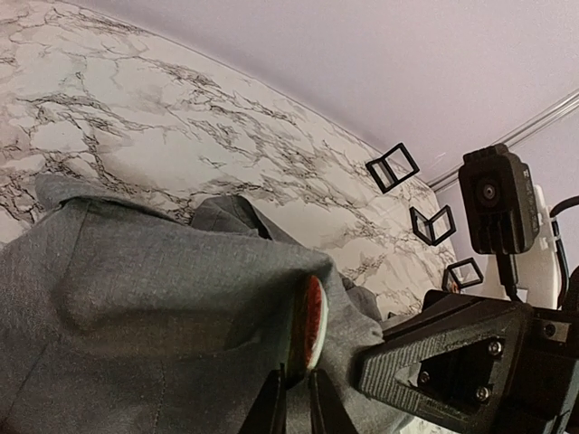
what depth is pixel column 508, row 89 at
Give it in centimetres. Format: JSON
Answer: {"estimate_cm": 54.5}
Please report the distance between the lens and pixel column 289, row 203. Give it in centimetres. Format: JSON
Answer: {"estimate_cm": 39.0}
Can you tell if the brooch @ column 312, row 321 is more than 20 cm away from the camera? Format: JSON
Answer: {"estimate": false}
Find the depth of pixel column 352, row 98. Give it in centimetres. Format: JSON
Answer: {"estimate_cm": 56.6}
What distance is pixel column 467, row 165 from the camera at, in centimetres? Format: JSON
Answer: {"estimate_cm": 14.0}
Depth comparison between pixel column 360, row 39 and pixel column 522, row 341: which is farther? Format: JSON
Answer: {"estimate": "pixel column 360, row 39"}
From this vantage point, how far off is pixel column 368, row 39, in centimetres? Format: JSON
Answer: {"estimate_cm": 45.0}
